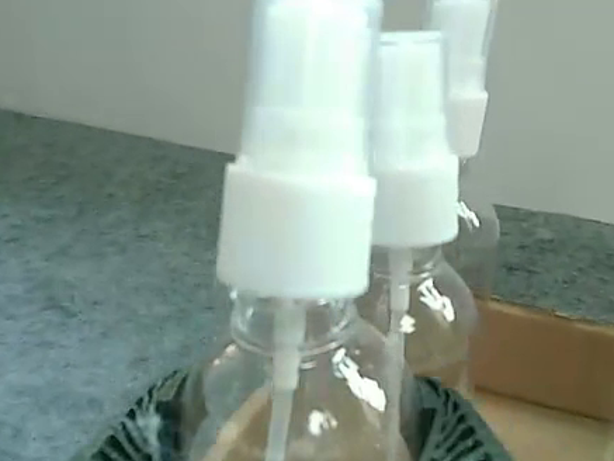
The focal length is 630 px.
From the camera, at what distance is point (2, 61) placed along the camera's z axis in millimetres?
527

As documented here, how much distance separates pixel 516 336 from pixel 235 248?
0.528 ft

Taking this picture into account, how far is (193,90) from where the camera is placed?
1.483ft

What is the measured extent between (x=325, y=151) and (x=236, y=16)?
0.35 m

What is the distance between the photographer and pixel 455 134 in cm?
16.4

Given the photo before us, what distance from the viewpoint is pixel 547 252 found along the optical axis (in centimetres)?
32.8

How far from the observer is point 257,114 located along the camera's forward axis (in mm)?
89

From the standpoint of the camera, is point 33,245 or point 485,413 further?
point 33,245

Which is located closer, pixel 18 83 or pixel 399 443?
pixel 399 443

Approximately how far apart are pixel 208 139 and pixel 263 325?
38.1 cm

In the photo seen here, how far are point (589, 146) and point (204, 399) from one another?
0.30 meters

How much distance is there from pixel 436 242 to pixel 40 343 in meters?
0.20

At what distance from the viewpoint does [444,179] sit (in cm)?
12.8

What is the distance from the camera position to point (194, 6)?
1.385ft

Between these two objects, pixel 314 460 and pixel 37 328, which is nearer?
pixel 314 460

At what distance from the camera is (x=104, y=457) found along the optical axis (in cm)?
9.4

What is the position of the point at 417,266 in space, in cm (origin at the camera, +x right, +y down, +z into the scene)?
(2.4, 0.8, 13.6)

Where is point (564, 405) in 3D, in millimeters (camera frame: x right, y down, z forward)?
(94, 64, 226)

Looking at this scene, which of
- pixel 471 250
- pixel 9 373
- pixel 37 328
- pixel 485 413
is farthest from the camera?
pixel 37 328

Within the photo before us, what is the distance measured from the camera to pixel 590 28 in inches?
12.66

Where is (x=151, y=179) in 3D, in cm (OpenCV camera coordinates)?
(-10.1, -3.3, 41.7)

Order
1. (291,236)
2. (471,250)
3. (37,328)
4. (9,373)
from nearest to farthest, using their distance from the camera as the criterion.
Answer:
(291,236)
(471,250)
(9,373)
(37,328)

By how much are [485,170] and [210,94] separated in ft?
0.64
